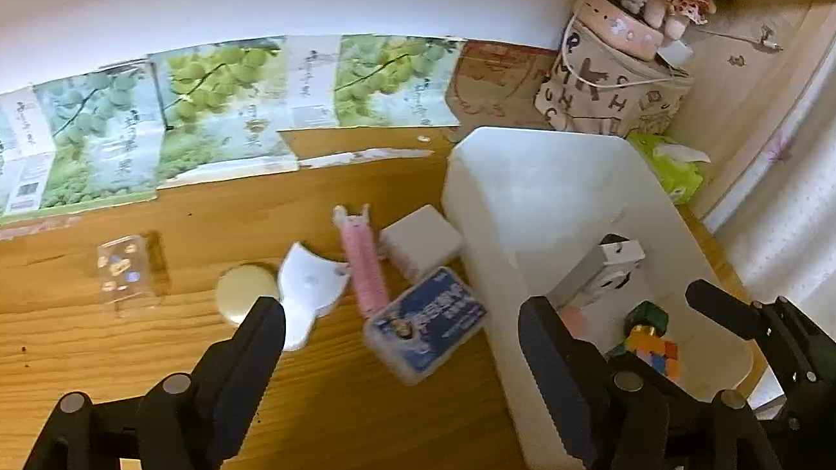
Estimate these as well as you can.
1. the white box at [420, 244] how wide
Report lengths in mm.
About 62 mm, judging by the image.
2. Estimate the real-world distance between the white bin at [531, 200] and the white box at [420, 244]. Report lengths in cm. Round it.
Around 17 cm, point to point.
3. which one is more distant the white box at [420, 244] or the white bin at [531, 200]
Looks like the white bin.
